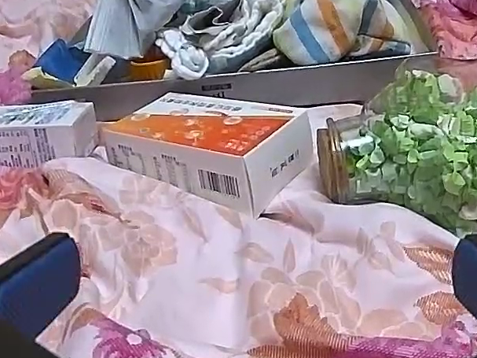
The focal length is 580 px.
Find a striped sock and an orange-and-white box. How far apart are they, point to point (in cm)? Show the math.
Striped sock: pixel (339, 24), depth: about 44.7 cm
Orange-and-white box: pixel (213, 150), depth: about 34.5 cm
Offset in the image plane: about 12.4 cm
Depth offset = 44.7 - 34.5 = 10.2 cm
Straight-line distance = sqrt(offset in the image plane^2 + depth offset^2) = sqrt(12.4^2 + 10.2^2) = 16.1 cm
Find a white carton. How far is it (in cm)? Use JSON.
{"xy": [24, 134], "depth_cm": 40.2}
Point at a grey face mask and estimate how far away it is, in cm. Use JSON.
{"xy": [134, 12], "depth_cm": 49.4}
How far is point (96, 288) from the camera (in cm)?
28.3
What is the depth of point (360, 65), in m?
0.447
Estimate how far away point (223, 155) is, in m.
0.340
